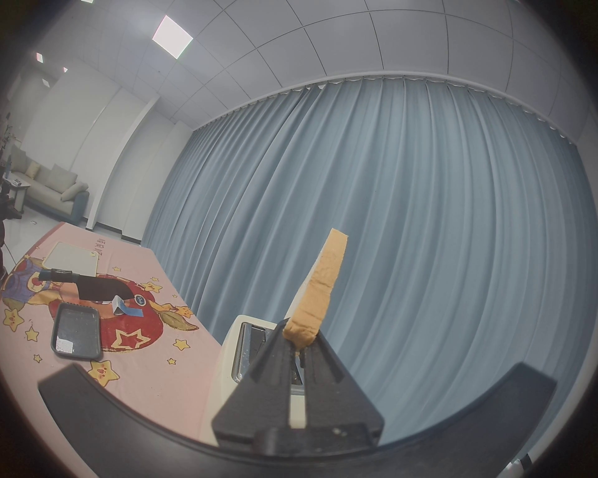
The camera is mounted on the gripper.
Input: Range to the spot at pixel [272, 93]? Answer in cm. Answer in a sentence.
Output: The distance between the lens and the spot at pixel [272, 93] is 165 cm.
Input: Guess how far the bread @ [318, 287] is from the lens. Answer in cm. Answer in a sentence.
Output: The depth of the bread @ [318, 287] is 7 cm.
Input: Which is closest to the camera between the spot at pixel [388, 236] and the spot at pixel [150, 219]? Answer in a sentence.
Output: Between the spot at pixel [388, 236] and the spot at pixel [150, 219], the one closer to the camera is the spot at pixel [388, 236].
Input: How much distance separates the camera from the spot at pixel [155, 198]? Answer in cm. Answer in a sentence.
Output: In camera coordinates, the spot at pixel [155, 198] has a depth of 271 cm.
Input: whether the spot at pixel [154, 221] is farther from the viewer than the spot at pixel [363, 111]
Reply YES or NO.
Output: YES.
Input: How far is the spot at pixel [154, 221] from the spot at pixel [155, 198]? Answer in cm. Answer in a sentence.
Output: The estimated distance from the spot at pixel [155, 198] to the spot at pixel [154, 221] is 73 cm.
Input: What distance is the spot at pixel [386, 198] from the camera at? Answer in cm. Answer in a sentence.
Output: Measured from the camera, the spot at pixel [386, 198] is 77 cm away.
